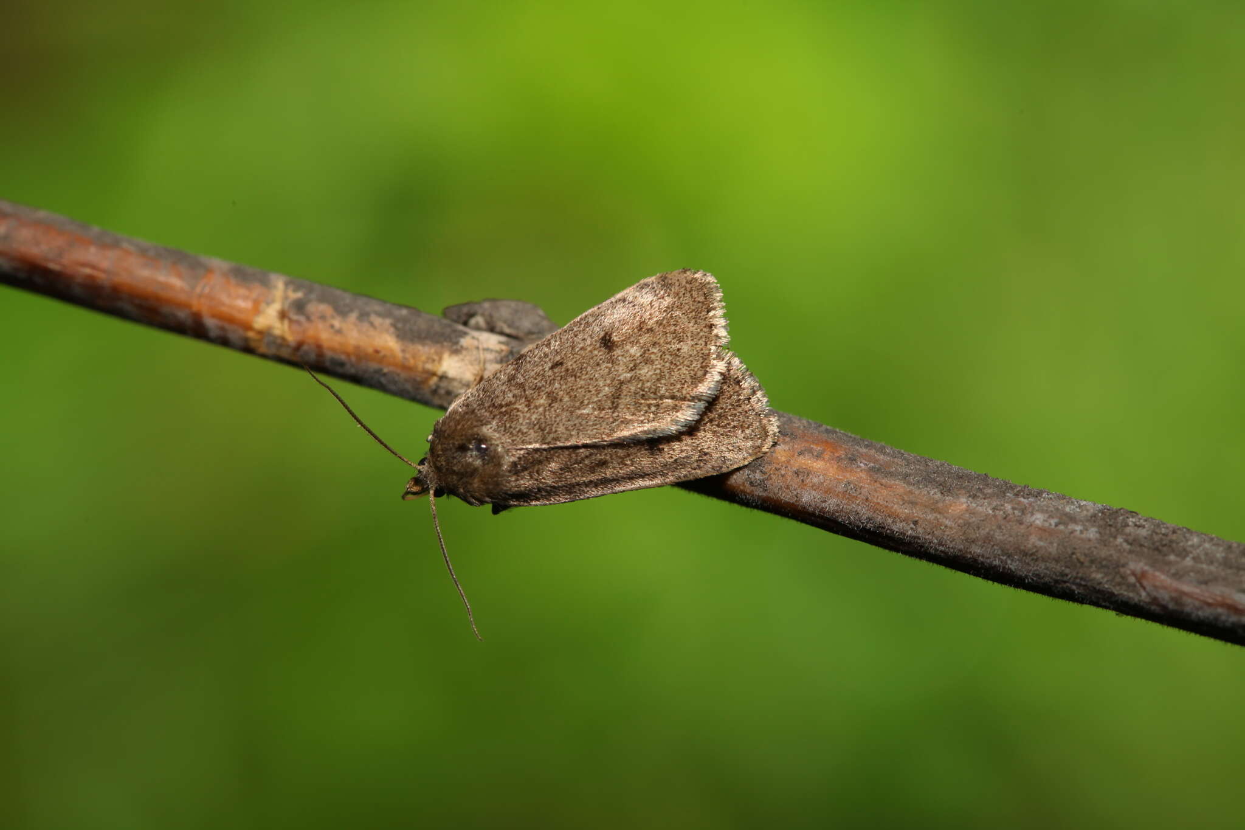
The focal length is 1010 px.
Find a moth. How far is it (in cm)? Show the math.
Pixel: (604, 408)
Edge pixels: (402, 494), (738, 360)
Size in pixels = sqrt((738 - 402)**2 + (494 - 360)**2) = 362 px
Physical size ~ 1.6 cm
Depth = focal length * physical size / size in pixels = 1010 * 1.6 / 362 = 4.5 cm
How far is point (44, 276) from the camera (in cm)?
4.4
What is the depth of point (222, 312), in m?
0.044
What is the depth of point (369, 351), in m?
0.043
